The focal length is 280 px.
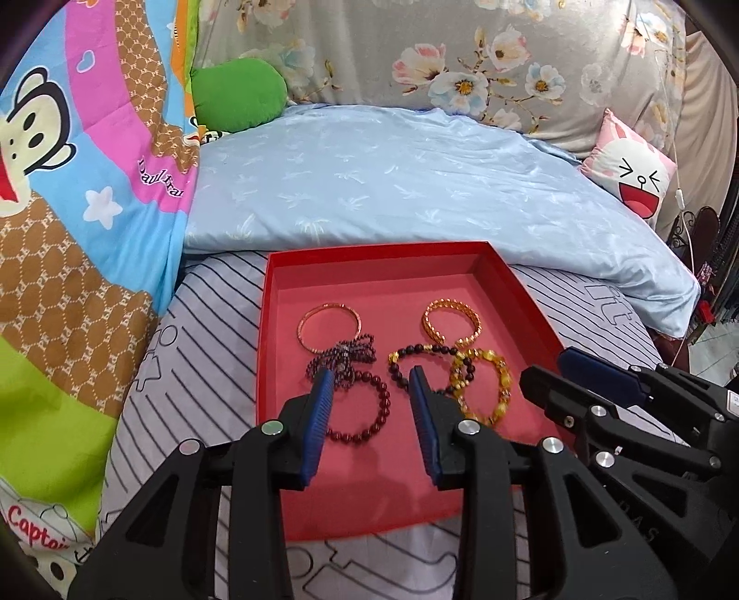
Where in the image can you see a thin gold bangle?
(330, 305)

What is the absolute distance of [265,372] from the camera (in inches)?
7.60

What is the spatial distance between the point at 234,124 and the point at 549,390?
0.896 m

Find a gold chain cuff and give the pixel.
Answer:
(474, 321)

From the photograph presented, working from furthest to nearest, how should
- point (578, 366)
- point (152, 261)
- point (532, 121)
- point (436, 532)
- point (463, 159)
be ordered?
point (532, 121)
point (463, 159)
point (152, 261)
point (436, 532)
point (578, 366)

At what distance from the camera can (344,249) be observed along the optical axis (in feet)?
0.896

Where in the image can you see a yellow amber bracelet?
(502, 386)

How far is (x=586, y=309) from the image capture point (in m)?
0.304

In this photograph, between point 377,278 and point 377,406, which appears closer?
point 377,406

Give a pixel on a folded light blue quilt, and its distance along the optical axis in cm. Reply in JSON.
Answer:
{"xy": [393, 185], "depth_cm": 41.0}

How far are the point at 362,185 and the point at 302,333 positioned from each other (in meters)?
0.255

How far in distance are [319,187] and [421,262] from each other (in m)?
0.197

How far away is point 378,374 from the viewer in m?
0.233

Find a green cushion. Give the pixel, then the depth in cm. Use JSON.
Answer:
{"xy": [238, 95], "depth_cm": 60.7}

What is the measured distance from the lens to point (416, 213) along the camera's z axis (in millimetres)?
357

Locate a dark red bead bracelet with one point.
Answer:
(384,399)

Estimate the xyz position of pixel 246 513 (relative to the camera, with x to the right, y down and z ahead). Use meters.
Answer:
(-0.027, 0.046, 0.044)

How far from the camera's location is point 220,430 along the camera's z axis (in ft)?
0.604

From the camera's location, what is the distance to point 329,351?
230mm

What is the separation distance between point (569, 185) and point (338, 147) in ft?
2.055

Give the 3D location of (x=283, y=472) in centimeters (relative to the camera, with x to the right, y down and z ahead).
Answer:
(-2.3, 4.6, 6.3)

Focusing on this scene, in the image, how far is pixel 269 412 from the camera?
180 millimetres

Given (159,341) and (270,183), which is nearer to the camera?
(159,341)
